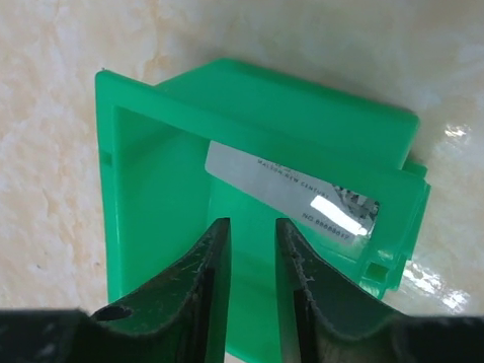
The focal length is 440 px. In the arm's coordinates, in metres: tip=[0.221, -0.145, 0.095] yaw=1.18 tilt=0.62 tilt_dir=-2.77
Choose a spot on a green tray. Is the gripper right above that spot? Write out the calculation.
Green tray: at (322, 131)
Where the gripper would land: (329, 141)
Error right in the picture: about 0.011 m
Error up in the picture: about 0.024 m
Picture right, in the arm's axes = (cos(yaw), sin(yaw)) = (cos(1.18), sin(1.18)) = (0.381, 0.925)
Picture up, in the arm's axes = (-sin(yaw), cos(yaw)) = (-0.925, 0.381)
Move = error right * picture right + error up * picture up = 0.011 * (0.381, 0.925) + 0.024 * (-0.925, 0.381) = (-0.018, 0.019) m
New position = tip + move = (0.221, -0.145) + (-0.018, 0.019) = (0.203, -0.126) m
Length of the move = sqrt((-0.018)^2 + 0.019^2) = 0.026 m
Lined up (within 0.02 m)? 0.026 >= 0.02, so no
